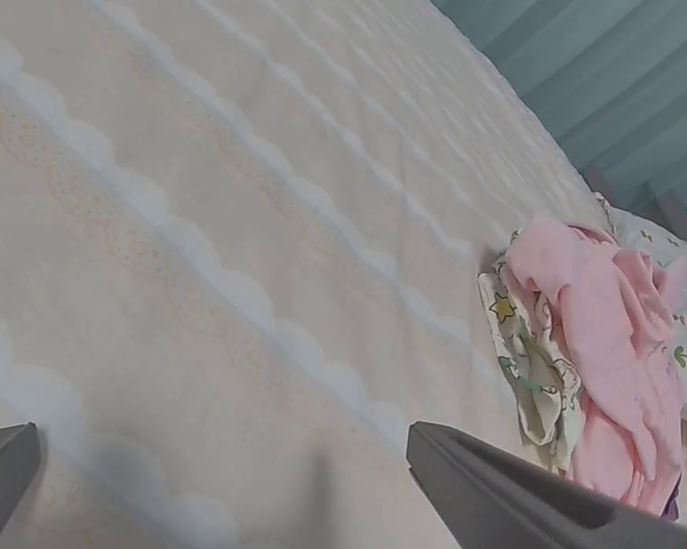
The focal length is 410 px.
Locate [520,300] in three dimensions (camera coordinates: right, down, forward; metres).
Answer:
(0.122, 0.019, 0.284)

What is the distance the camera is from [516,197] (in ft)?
1.609

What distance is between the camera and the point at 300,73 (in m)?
0.260

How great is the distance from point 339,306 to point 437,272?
0.099 m

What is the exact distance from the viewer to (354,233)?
22.0cm

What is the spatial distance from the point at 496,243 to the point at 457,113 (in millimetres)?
207

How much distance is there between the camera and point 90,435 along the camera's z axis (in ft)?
0.310

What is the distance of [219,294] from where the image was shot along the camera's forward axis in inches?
5.69

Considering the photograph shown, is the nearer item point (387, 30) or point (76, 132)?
point (76, 132)

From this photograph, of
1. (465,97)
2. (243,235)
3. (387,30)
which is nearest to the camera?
(243,235)

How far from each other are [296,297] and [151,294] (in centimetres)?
6.4

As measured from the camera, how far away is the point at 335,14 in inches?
14.77

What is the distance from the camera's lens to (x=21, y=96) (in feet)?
0.368

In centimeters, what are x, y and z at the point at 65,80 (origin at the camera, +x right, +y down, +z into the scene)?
(-10.9, -8.0, 12.9)

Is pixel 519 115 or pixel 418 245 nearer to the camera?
pixel 418 245

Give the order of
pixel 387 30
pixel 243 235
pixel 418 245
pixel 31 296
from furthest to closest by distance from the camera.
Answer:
1. pixel 387 30
2. pixel 418 245
3. pixel 243 235
4. pixel 31 296

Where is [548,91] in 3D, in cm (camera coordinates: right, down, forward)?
(74.1, -60.1, 133.6)

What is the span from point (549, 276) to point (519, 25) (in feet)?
4.366

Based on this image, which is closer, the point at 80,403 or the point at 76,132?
the point at 80,403

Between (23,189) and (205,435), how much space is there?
10.1cm

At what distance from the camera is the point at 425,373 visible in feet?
0.697

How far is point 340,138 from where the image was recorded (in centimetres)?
25.7

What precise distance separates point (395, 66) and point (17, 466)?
1.485 feet
